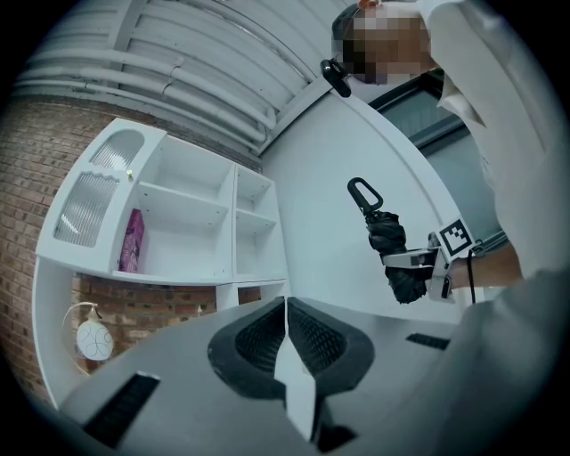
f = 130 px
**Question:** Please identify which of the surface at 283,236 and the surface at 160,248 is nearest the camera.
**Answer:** Looks like the surface at 160,248.

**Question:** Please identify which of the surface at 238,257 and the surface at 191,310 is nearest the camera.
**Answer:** Looks like the surface at 191,310.

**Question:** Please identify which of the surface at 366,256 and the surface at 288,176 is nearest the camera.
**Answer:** Looks like the surface at 366,256.

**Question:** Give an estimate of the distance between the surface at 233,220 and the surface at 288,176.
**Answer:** Looks like 720 mm.

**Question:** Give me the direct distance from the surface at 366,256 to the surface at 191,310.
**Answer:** About 926 mm.

